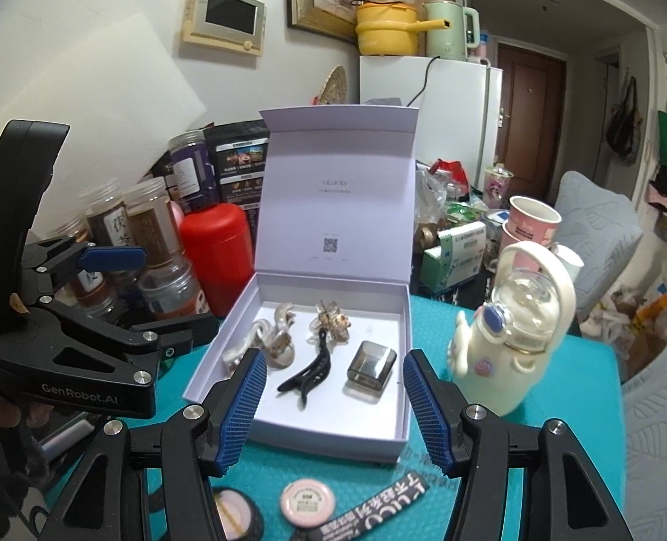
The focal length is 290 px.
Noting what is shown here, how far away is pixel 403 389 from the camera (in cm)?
29.9

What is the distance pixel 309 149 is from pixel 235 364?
313 millimetres

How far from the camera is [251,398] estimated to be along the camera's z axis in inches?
3.90

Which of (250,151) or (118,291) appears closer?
(118,291)

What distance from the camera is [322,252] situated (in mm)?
399

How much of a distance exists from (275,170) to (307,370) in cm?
28.8

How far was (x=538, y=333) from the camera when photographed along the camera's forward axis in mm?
195

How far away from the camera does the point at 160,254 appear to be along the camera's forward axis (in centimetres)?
31.1

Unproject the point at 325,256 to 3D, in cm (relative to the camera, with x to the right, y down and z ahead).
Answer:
(-1.1, -2.0, 39.9)

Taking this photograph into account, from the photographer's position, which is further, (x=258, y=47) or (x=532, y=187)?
(x=532, y=187)

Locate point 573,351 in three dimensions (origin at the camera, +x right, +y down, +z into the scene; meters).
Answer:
(0.363, 0.120, 0.317)

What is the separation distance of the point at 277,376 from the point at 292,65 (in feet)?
2.609

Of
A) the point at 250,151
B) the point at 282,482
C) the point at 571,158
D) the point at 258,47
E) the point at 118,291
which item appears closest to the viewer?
the point at 282,482

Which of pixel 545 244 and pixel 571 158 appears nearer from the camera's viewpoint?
pixel 545 244

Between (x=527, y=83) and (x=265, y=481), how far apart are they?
407.8 cm

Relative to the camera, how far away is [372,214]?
1.274ft

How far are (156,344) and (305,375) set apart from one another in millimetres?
229

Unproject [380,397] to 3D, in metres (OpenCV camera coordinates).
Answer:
(0.053, 0.142, 0.303)

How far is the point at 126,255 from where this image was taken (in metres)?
0.177

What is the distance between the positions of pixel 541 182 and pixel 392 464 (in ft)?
13.300

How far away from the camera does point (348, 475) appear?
23.2 cm

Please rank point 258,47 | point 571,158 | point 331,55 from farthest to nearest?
point 571,158 → point 331,55 → point 258,47

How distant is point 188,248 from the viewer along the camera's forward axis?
1.152 ft
